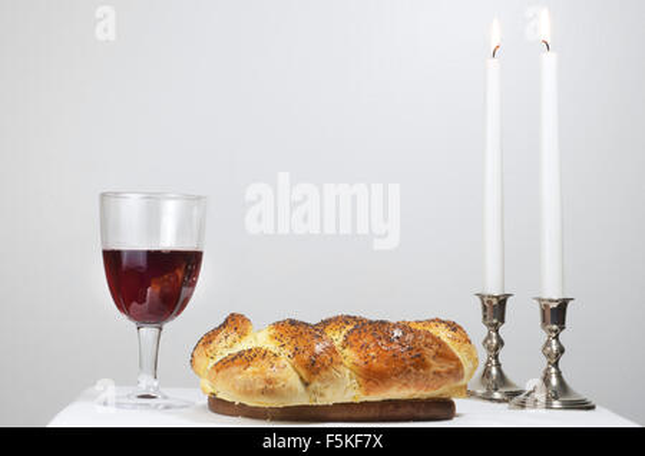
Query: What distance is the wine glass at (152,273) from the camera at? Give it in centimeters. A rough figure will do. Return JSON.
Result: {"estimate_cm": 119}
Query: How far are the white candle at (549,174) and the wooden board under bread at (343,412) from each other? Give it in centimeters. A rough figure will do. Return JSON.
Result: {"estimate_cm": 30}
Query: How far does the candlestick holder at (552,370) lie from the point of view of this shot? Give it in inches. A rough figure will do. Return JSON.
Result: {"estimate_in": 48}
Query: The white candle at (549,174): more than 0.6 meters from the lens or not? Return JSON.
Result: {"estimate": true}
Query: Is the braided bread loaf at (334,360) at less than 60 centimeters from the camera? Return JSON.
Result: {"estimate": false}
